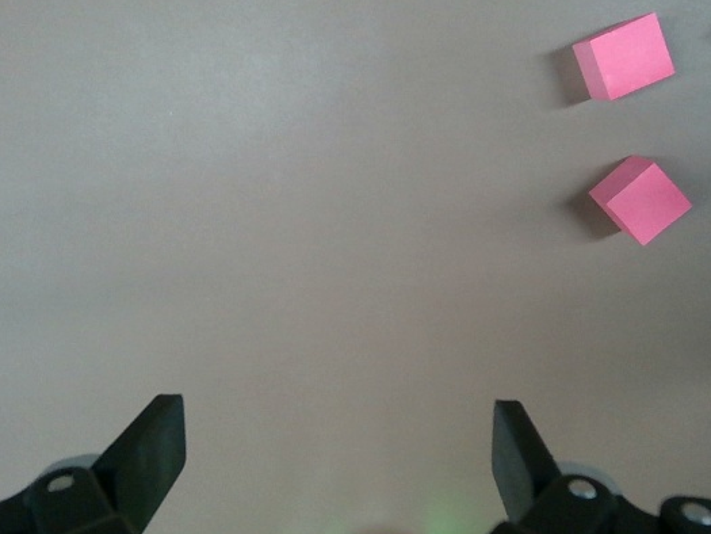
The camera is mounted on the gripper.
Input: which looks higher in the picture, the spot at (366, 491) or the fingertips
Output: the fingertips
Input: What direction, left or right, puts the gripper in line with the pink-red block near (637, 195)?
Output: right
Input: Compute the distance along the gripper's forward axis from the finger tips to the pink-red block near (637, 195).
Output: approximately 0.352 m
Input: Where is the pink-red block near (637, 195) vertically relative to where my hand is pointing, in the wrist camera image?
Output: up: 0.063 m
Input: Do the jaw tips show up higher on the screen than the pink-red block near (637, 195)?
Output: no
